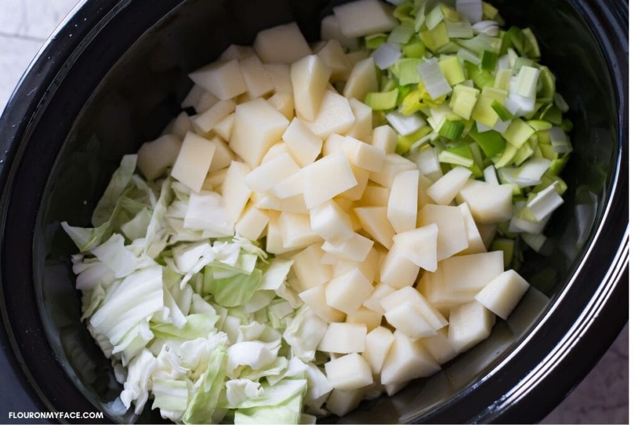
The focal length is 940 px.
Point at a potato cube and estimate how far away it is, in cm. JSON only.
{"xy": [256, 130], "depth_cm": 44.0}
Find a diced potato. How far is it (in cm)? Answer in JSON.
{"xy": [417, 304], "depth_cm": 42.5}
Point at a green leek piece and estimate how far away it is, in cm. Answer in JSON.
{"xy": [488, 141], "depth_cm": 44.3}
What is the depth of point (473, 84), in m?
0.446
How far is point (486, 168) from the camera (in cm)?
44.9
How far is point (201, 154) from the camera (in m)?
0.451
